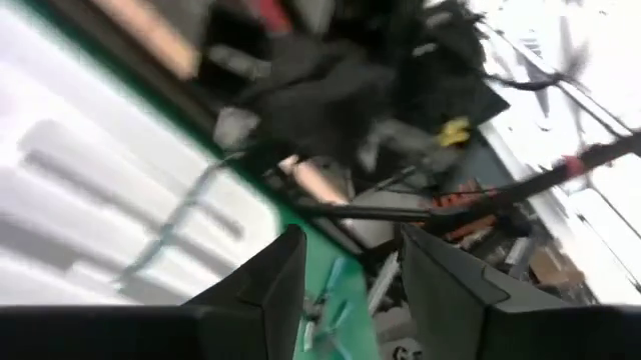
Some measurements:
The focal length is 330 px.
Between point (467, 284) and point (149, 118), the one more in the foreground is point (467, 284).
Point (350, 216) appears at a camera distance of 64 cm.
Point (55, 55) is at a depth of 28 cm.
Along the camera's viewing axis, point (71, 36) is 35 cm out.
Point (180, 50) is at a depth of 52 cm.
Measured from the camera, point (317, 210) is 62 cm away.
Point (467, 284) lies at a distance from point (317, 210) of about 56 cm.
A straight line from point (149, 118) to point (71, 36) would be 13 cm long.
